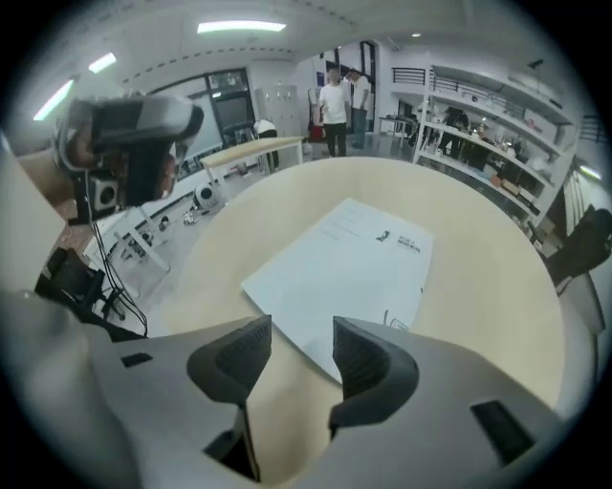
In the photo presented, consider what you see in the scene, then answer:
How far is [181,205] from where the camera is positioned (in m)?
2.616

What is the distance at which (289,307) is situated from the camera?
172 millimetres

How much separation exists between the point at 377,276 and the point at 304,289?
0.332 feet

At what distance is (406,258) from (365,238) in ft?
0.248

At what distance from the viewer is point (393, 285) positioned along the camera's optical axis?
173mm

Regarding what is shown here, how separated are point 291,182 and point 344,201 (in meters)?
0.196

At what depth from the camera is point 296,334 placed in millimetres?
149

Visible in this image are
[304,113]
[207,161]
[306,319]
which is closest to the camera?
[306,319]

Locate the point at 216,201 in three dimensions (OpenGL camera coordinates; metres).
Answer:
(-1.437, 0.780, -2.154)

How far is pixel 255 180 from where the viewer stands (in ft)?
9.135

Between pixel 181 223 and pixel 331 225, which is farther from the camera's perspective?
pixel 181 223

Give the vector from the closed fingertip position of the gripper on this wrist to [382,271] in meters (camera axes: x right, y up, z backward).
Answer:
(0.119, 0.019, -0.083)

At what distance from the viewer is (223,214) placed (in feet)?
1.162

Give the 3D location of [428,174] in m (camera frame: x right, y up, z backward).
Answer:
(0.523, 0.306, -0.454)

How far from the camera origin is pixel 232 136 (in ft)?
9.707

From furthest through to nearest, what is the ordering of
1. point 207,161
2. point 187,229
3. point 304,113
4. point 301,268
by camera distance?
1. point 304,113
2. point 187,229
3. point 207,161
4. point 301,268

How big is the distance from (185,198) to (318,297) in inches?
161.04

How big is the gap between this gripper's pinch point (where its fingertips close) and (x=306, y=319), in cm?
6.2

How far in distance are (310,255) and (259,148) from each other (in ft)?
4.601

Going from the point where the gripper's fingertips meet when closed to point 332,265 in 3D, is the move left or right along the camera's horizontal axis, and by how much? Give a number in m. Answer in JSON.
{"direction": "right", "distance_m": 0.050}

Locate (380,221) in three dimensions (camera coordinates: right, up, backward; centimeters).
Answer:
(15.5, 5.4, -27.1)

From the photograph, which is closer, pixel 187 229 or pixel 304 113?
pixel 187 229

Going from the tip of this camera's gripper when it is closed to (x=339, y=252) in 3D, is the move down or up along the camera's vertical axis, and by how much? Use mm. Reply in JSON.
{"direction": "up", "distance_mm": 45}

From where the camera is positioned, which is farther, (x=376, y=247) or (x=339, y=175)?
(x=339, y=175)

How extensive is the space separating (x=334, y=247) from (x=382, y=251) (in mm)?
78

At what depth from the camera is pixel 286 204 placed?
0.348 meters

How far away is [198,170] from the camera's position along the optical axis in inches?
116.85
